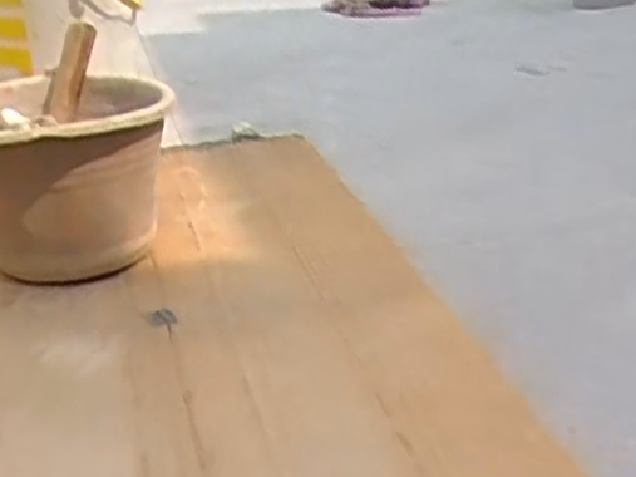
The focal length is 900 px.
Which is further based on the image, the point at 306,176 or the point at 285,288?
the point at 306,176

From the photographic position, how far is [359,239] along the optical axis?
3.713 ft

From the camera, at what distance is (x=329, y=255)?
3.587ft

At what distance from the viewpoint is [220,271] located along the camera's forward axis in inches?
42.08

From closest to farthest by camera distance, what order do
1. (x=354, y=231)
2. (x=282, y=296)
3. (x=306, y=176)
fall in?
(x=282, y=296), (x=354, y=231), (x=306, y=176)

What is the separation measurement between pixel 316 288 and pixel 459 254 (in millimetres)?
168

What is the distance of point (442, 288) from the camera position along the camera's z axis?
1058 mm

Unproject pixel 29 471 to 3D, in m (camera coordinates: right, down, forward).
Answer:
(-0.246, 0.198, 0.765)

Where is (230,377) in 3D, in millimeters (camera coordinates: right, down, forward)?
(-87, 137, 892)

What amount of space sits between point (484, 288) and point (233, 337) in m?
0.283

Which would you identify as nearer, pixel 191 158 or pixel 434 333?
pixel 434 333

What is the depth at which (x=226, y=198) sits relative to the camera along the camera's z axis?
4.213 ft

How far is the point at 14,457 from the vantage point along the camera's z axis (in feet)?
2.559

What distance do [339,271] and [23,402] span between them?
0.377 metres

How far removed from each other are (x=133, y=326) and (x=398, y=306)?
28.7 centimetres

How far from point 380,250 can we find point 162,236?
30.8 cm

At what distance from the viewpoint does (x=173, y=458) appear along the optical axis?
0.781 m

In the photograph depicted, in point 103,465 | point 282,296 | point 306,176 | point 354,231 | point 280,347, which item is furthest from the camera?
point 306,176

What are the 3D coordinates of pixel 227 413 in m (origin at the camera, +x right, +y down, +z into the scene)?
(-0.084, 0.162, 0.834)

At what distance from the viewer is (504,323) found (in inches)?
38.24

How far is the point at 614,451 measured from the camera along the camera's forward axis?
0.745m

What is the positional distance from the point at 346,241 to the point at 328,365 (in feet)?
0.923
